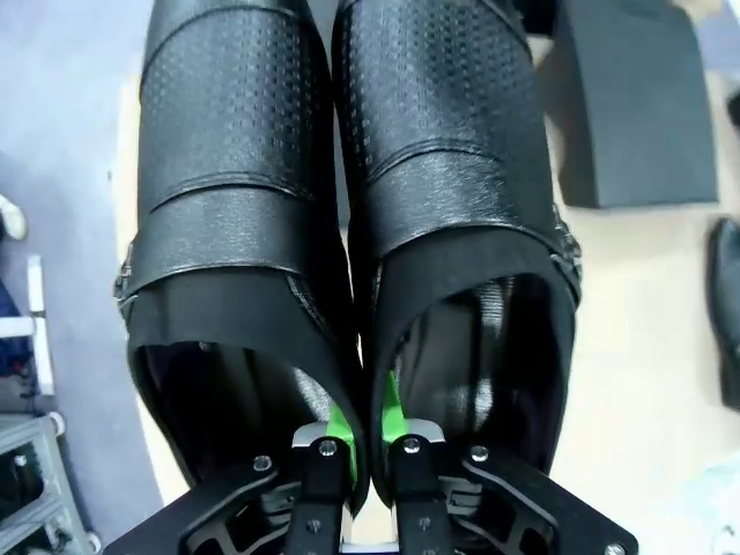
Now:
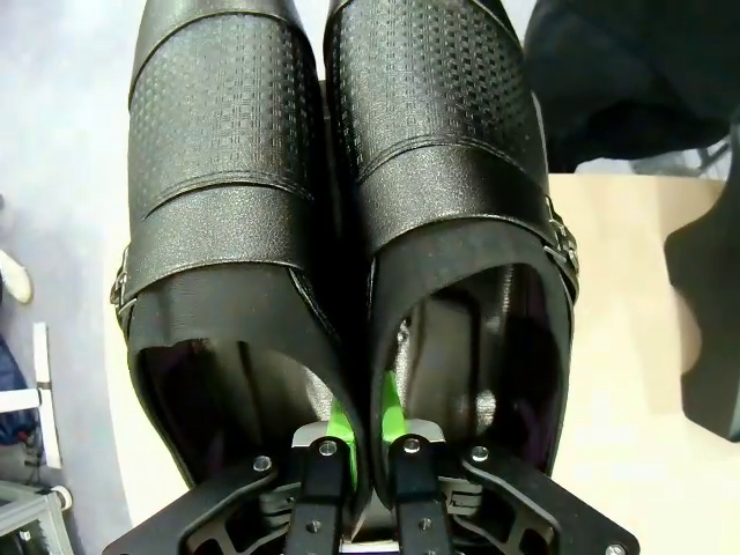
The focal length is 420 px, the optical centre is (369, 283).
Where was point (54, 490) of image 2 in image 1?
[48, 416]
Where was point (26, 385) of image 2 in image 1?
[20, 314]
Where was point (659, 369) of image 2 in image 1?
hidden
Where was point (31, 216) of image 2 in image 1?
[27, 162]
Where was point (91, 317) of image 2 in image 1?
[84, 246]
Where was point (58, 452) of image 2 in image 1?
[51, 379]
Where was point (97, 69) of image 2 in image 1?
[87, 27]
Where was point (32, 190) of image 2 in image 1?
[27, 139]
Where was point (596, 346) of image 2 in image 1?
hidden
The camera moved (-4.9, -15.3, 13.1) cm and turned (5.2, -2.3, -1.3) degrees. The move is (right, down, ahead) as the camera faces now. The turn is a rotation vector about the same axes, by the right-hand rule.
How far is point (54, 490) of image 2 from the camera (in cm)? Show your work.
In image 1: (48, 416)
Lens distortion: too large to triangulate
Depth by eye ≈ 103.5 cm
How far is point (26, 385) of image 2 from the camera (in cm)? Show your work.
In image 1: (20, 314)
Lens distortion: too large to triangulate
Depth by eye ≈ 114.0 cm
